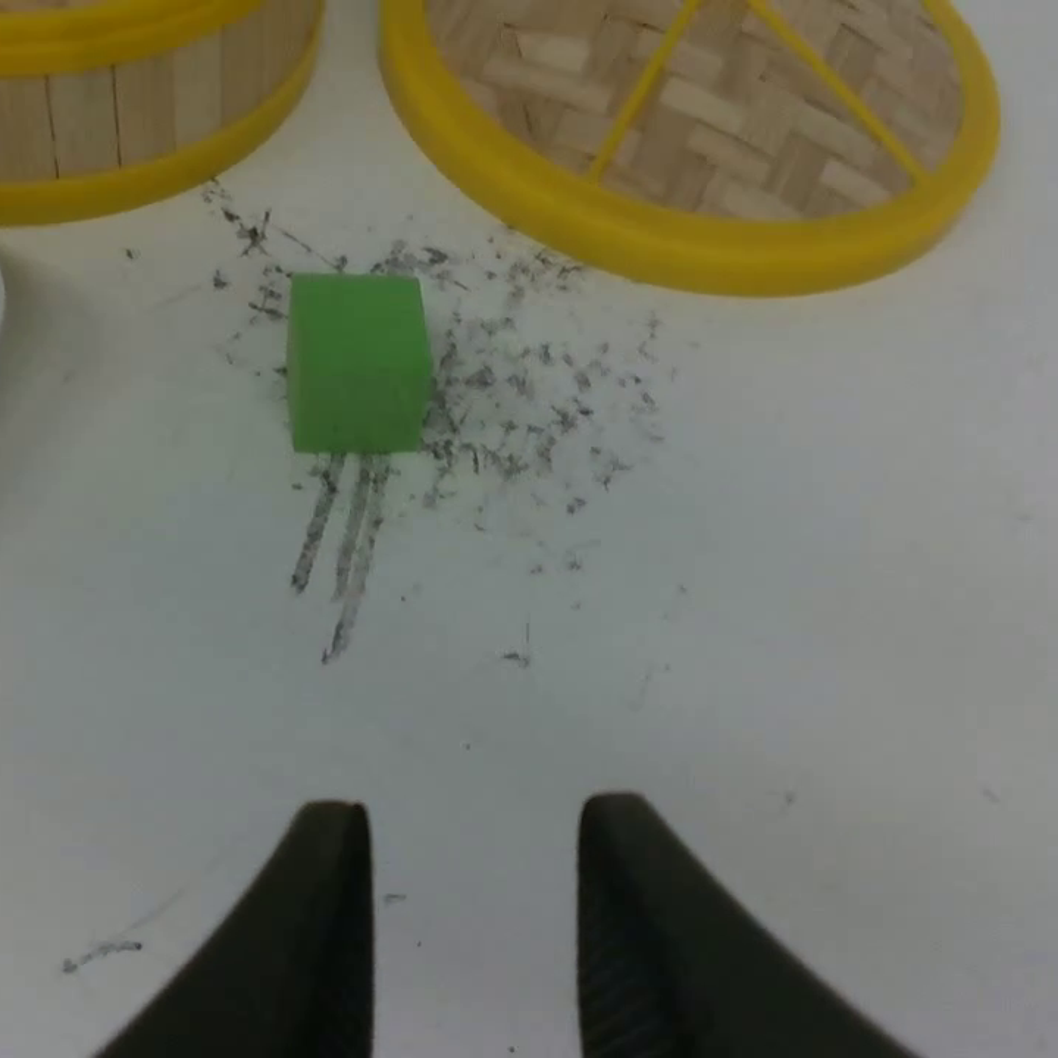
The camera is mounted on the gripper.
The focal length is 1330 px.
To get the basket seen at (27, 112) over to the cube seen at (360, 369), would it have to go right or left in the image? Right.
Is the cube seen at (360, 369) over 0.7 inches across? Yes.
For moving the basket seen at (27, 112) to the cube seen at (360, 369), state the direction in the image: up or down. Down.
